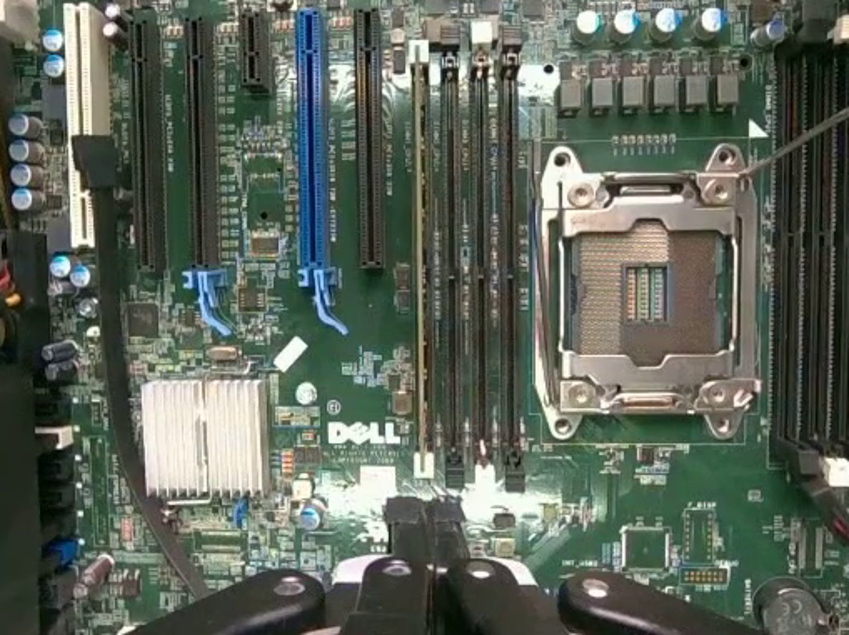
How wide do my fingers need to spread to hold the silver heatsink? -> 0.046 meters.
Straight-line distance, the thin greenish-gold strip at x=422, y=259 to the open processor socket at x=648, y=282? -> 0.079 meters.
